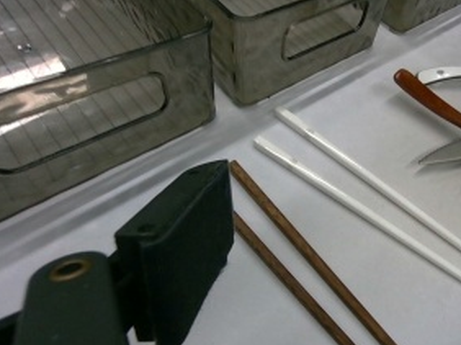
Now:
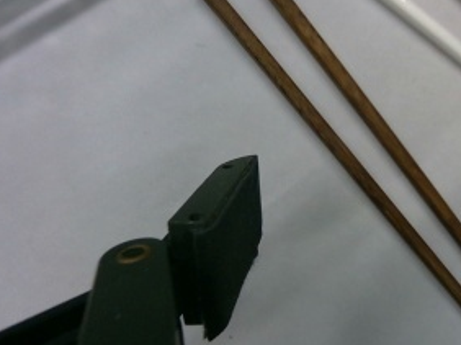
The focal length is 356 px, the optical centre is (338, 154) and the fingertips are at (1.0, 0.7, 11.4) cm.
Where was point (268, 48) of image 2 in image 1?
[249, 225]
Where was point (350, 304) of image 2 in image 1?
out of view
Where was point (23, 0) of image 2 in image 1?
[76, 200]
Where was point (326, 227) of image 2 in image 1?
out of view
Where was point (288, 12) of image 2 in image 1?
[260, 200]
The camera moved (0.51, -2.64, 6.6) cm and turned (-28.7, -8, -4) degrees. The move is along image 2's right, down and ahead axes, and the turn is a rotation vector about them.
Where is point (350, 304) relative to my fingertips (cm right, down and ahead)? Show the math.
Same point in image 1: out of view, so can't triangulate
Estimated depth ~ 13.6 cm
Right of the camera = (x - centre x) * depth / focal length = (350 - 338) * 13.6 / 356 = 0.5 cm
Down from the camera = (y - centre y) * depth / focal length = (304 - 154) * 13.6 / 356 = 5.7 cm
From the fingertips = (right, down, depth) - fingertips = (0.5, 5.7, 13.6) - (1.0, 0.7, 11.4) = (-0.5, 5.0, 2.2) cm
Is that point where the fingertips would close? no
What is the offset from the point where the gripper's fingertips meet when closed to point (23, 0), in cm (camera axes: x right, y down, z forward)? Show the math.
Same point in image 1: (76, 200)
Lens distortion: small
Without the rotation = (76, 200) rotated by (28.7, 8, 4) degrees = (134, 2)
Parallax in x = 134 - 23 = 111 px
Pixels from centre = 134 - 338 = -204 px
Depth = (focal length * move right - pixels from centre * move ahead) / parallax = (356 * 0.51 - (-204) * 6.6) / 111 = (181.56 - (-1346.4)) / 111 = 1527.96 / 111 = 13.8 cm
Right of the camera = (x - centre x) * depth / focal length = (23 - 338) * 13.8 / 356 = -12.2 cm
Down from the camera = (y - centre y) * depth / focal length = (0 - 154) * 13.8 / 356 = -6.0 cm
From the fingertips = (right, down, depth) - fingertips = (-12.2, -6.0, 13.8) - (1.0, 0.7, 11.4) = (-13.2, -6.7, 2.4) cm
Is that point where the fingertips would close? no
